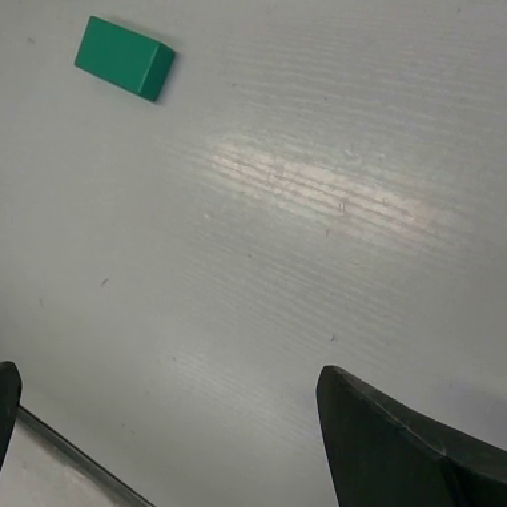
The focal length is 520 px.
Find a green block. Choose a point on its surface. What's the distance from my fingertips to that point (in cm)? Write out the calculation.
Where the fingertips would meet: pixel (165, 376), depth ≈ 14.9 cm
Green block: pixel (116, 53), depth ≈ 29.4 cm
Forward = object depth - fingertip depth = 29.4 - 14.9 = 14.5 cm
Right of the fingertips ≈ -3.4 cm
Down from the fingertips ≈ -16.3 cm
Total distance = √(forward² + right² + down²) = √(14.5² + (-3.4)² + (-16.3)²) = 22.1 cm
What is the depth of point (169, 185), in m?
0.295
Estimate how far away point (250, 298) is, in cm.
26.9
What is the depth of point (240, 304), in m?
0.273
